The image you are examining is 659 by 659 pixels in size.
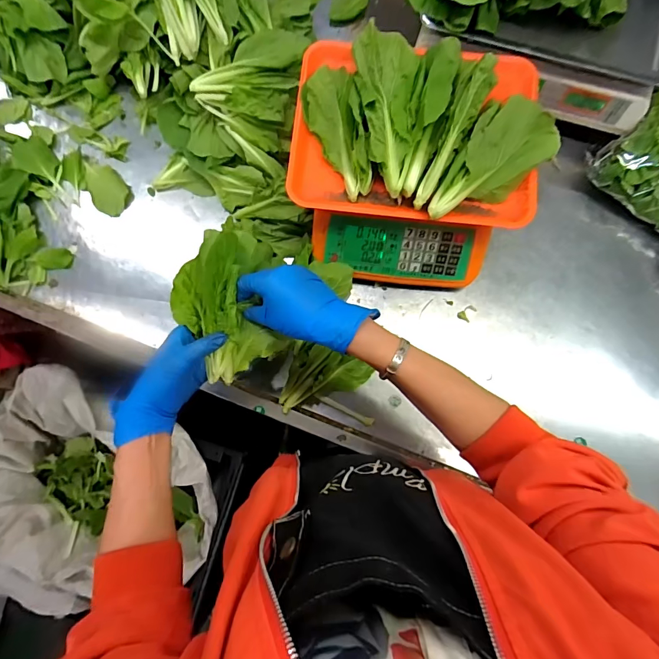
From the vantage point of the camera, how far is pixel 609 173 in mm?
571

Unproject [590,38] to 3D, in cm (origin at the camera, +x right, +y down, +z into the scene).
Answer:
(36.5, -40.7, 55.5)

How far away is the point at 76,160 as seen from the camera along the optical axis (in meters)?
0.63

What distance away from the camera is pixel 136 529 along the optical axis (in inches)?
15.19

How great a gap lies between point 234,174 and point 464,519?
0.54 meters

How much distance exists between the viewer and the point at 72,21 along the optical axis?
608mm

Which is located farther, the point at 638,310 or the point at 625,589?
the point at 638,310

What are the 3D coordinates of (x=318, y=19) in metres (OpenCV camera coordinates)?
(-0.020, -0.532, 0.683)

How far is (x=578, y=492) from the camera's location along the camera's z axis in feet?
0.95

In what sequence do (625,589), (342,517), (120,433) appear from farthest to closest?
1. (120,433)
2. (342,517)
3. (625,589)

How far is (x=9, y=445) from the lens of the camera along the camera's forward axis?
2.615ft

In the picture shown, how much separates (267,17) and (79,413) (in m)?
0.73

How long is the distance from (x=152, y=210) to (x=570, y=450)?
0.63 meters

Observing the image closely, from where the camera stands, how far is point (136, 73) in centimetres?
58.6

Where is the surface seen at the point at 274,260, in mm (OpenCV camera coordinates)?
(-81, -101, 581)

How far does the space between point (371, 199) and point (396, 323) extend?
0.18 meters

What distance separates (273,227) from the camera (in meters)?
0.59

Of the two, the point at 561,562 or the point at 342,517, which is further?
the point at 342,517

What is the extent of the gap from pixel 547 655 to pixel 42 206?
2.562 feet

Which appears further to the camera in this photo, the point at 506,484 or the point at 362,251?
the point at 362,251

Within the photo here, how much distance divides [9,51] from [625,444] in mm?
1110

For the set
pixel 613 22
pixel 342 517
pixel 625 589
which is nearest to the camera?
pixel 625 589

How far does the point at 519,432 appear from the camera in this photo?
352 millimetres
